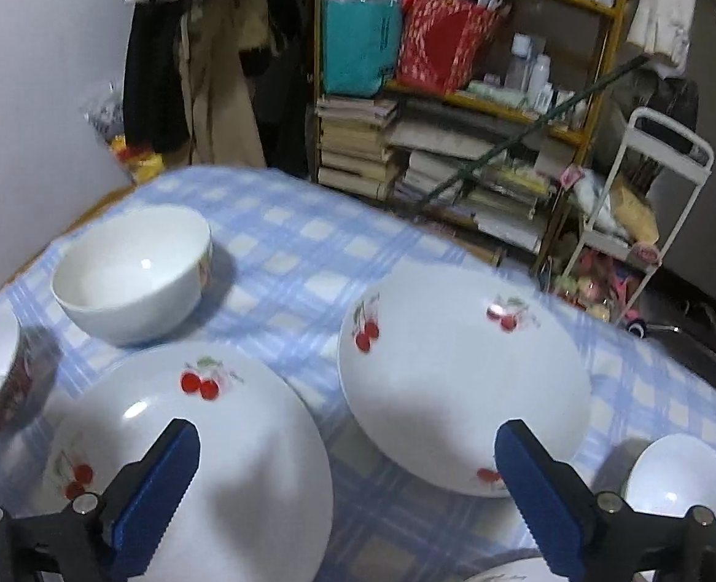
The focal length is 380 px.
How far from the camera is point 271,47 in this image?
0.870m

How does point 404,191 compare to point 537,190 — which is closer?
point 537,190

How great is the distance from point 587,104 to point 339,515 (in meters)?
0.876

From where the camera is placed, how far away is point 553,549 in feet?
0.201

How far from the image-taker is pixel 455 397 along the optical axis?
0.820 feet

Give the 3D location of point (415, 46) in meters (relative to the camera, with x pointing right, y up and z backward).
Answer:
(0.134, 0.562, -0.731)

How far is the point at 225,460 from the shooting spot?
201mm

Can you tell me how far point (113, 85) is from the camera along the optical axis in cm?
85.0

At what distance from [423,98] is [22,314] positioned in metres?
0.908

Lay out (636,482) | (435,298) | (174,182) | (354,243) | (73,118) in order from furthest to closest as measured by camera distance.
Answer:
(73,118)
(174,182)
(354,243)
(435,298)
(636,482)

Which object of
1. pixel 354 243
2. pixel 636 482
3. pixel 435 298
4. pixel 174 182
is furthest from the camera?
pixel 174 182

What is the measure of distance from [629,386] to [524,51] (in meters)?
0.794

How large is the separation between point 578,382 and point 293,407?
20.5cm

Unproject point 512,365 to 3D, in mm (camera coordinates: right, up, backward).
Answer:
(120, -57, -273)

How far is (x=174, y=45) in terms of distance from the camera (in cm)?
72.6

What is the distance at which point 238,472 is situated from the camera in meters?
0.197

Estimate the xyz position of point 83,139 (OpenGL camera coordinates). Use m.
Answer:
(-0.825, 0.479, -0.861)

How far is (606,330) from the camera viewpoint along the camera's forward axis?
1.007 ft

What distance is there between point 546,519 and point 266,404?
0.612 ft

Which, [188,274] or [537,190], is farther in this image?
[537,190]

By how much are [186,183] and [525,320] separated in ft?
1.417

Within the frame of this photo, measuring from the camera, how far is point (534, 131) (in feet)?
2.602

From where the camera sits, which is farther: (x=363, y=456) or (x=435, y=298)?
(x=435, y=298)
